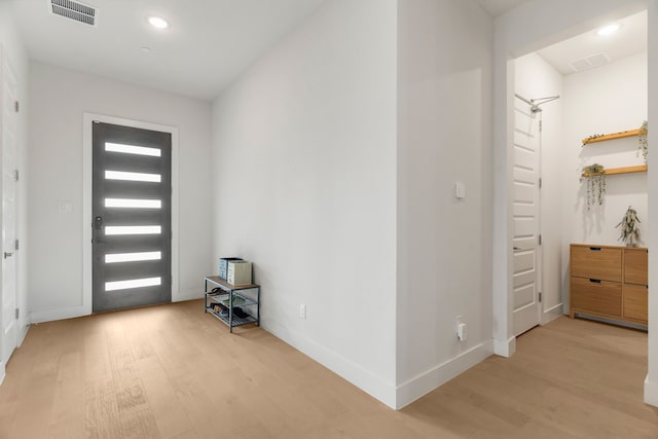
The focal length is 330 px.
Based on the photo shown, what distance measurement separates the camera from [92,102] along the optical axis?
409 centimetres

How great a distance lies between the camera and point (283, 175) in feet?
10.7

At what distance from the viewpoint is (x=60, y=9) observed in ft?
9.26

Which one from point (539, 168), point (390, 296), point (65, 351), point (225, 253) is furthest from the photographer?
point (225, 253)

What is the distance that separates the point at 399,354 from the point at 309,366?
2.88ft

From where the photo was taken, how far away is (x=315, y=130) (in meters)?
2.82

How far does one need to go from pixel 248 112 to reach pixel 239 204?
1.12 m

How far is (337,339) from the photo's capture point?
256 centimetres

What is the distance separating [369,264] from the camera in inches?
90.4

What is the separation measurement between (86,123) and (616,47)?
615 cm

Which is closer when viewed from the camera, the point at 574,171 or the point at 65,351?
the point at 65,351

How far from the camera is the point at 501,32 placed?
9.54 ft

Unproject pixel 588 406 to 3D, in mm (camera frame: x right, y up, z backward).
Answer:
(1649, -1188, -2084)

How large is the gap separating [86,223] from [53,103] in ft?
4.76

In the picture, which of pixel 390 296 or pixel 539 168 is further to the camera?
pixel 539 168

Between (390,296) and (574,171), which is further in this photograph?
(574,171)

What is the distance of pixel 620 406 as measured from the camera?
2.08 meters

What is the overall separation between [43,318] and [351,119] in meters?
4.13

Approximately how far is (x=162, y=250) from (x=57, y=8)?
9.34 ft

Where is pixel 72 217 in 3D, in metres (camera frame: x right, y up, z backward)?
(-3.09, 0.02, -3.95)

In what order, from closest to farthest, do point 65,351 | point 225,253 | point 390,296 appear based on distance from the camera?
point 390,296 → point 65,351 → point 225,253

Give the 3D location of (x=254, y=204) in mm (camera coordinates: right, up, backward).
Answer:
(-862, 178, -3795)

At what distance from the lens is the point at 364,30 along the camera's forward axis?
91.7 inches
